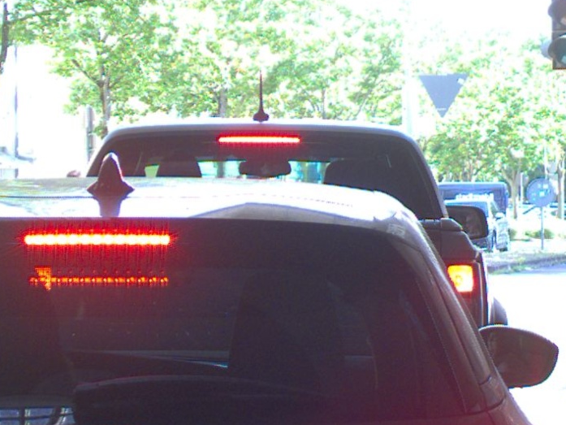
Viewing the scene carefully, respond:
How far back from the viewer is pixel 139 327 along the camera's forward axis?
4545 millimetres

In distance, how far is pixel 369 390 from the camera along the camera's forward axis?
15.0 feet

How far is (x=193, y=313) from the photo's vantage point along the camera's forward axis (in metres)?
4.72

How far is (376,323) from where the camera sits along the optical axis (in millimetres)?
4658

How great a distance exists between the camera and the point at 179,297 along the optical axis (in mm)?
4681

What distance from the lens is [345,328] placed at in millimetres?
4754
